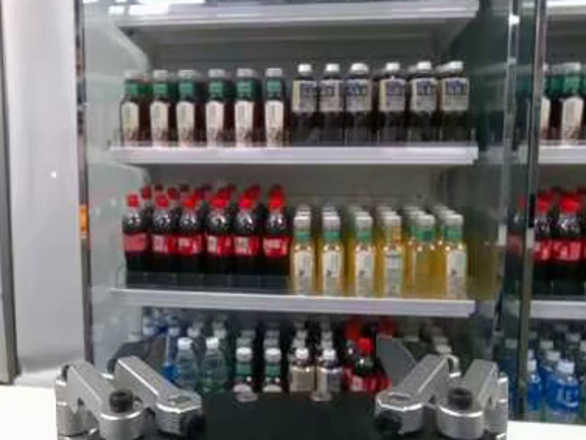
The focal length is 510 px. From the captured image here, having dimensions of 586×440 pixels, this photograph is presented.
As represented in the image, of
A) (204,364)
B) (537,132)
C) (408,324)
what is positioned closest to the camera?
(537,132)

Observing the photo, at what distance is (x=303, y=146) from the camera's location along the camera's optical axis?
49.02 inches

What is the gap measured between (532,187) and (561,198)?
27.1 cm

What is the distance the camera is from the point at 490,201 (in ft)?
3.894

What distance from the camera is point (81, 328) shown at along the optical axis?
1.906 m

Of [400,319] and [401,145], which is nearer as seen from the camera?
[401,145]

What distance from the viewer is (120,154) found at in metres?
1.245

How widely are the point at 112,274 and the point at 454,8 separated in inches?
41.82

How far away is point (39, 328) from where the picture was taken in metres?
1.913

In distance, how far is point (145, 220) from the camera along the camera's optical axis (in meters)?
1.272

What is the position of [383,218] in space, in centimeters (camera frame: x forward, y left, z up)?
(128.8, -21.7, 0.4)

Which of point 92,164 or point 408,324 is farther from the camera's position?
point 408,324

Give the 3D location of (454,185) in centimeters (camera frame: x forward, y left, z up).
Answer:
(143.4, -43.2, 9.2)

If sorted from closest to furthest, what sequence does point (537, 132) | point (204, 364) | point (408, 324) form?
point (537, 132) < point (204, 364) < point (408, 324)

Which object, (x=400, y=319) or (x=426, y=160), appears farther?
(x=400, y=319)

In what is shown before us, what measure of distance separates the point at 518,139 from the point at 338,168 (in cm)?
51.8

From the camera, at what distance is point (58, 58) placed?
1796 millimetres

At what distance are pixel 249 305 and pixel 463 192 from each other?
2.012ft

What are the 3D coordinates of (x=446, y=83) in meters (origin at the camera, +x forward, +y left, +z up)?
(1.263, -0.363, 0.326)

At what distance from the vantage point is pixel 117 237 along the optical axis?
1.321 meters

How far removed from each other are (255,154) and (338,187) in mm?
377

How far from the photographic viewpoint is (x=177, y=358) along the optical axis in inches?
50.11

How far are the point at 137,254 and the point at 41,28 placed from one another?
1072 millimetres
